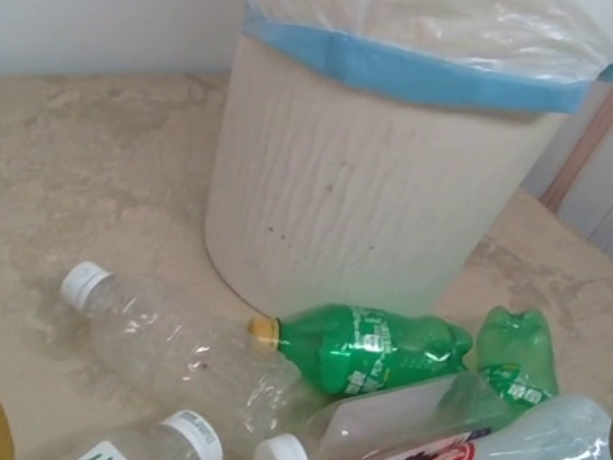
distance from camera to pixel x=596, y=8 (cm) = 29.9
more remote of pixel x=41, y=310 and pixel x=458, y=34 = pixel x=41, y=310
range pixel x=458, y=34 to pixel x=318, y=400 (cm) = 25.9
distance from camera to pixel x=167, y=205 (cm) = 54.2
